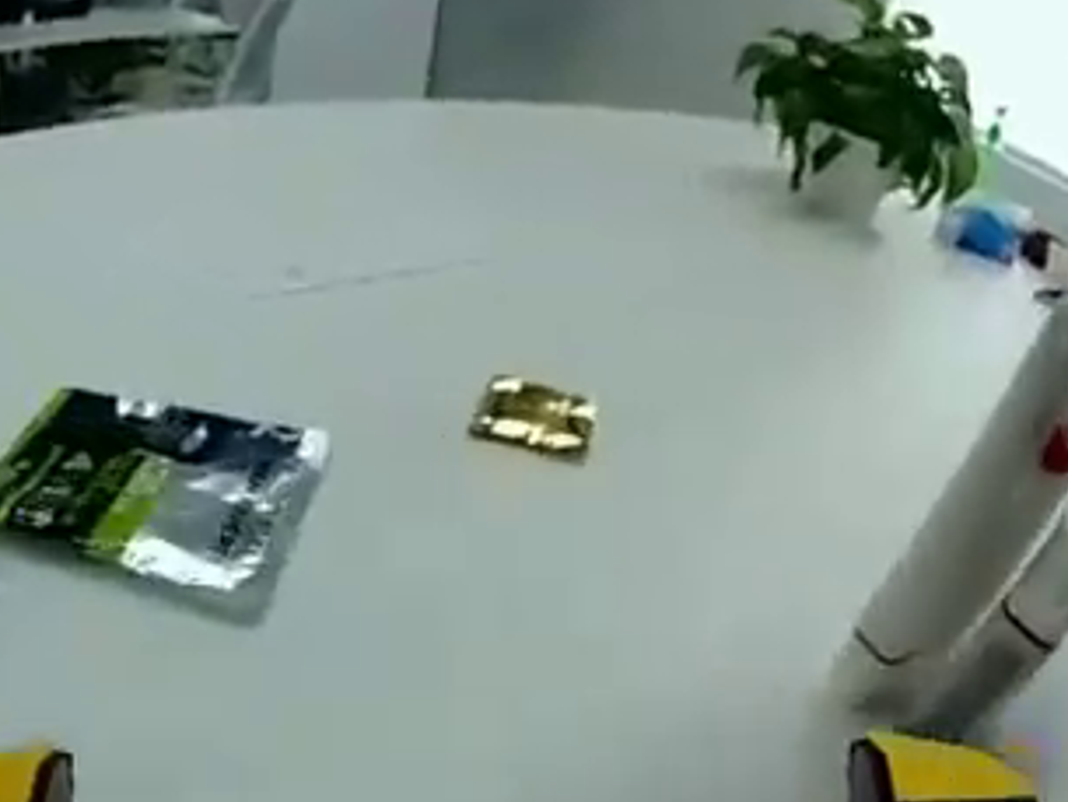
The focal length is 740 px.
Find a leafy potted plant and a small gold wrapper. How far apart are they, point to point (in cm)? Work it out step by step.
Leafy potted plant: at (870, 110), depth: about 82.2 cm
Small gold wrapper: at (519, 415), depth: about 41.1 cm
Difference in the image plane: about 65.6 cm
Depth difference = 82.2 - 41.1 = 41.1 cm
Distance = sqrt(difference in the image plane^2 + depth difference^2) = sqrt(65.6^2 + 41.1^2) = 77.4 cm
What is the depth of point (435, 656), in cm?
27.1
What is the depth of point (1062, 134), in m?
1.63
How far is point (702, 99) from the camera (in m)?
2.65
